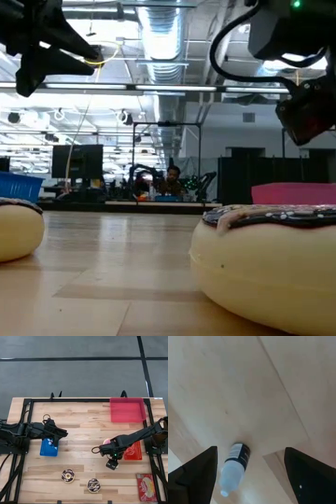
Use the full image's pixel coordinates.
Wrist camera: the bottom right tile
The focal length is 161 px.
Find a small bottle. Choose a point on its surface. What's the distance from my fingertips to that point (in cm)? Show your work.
Where the fingertips would meet: pixel (252, 453), depth ≈ 10.9 cm
Small bottle: pixel (233, 463), depth ≈ 12.0 cm
Ahead = object depth − fingertip depth = 12.0 − 10.9 = 1.1 cm
Right of the fingertips ≈ -1.3 cm
Down from the fingertips ≈ 1.0 cm
Straight-line distance = √(ahead² + right² + down²) = √(1.1² + (-1.3)² + 1.0²) = 2.0 cm
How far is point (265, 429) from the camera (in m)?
0.128
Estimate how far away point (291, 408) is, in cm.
11.4
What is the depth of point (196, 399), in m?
0.130
